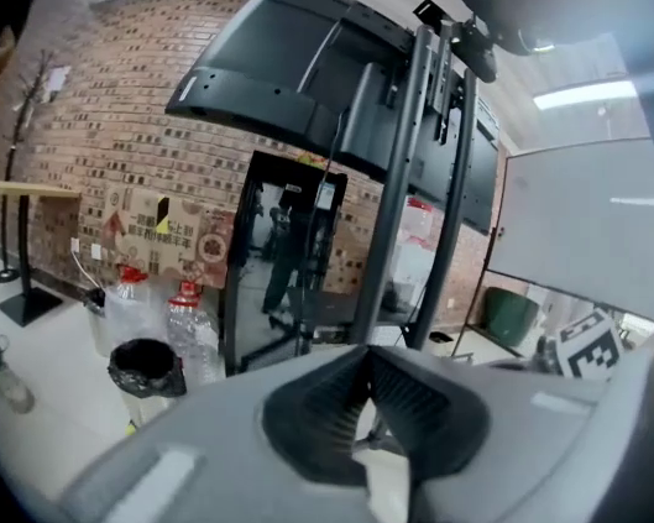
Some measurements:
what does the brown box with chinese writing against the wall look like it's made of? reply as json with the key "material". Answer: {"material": "cardboard"}
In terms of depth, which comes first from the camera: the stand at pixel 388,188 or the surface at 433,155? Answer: The stand at pixel 388,188
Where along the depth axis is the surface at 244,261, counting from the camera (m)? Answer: 0.642 m
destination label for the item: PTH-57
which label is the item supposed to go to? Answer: it's supposed to go to PTH-57.
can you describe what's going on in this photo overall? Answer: it's a wide, tilted view of an indoor room with a brick-patterned wall, a big dark screen on a stand and a whiteboard off to the right. there are clear plastic containers with red tops, a bin with a black liner and a cardboard box over on the left. a dark gripper sits in the foreground.
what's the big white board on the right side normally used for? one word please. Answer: writing
